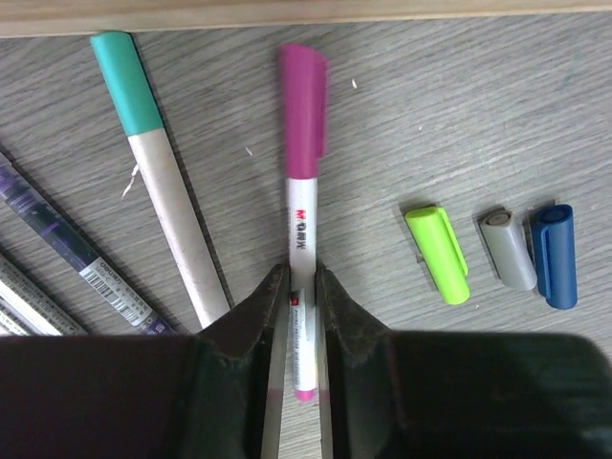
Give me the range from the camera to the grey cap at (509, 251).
13.7 centimeters

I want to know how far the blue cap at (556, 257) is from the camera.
13.8 centimeters

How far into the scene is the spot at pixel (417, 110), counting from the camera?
12.9 centimeters

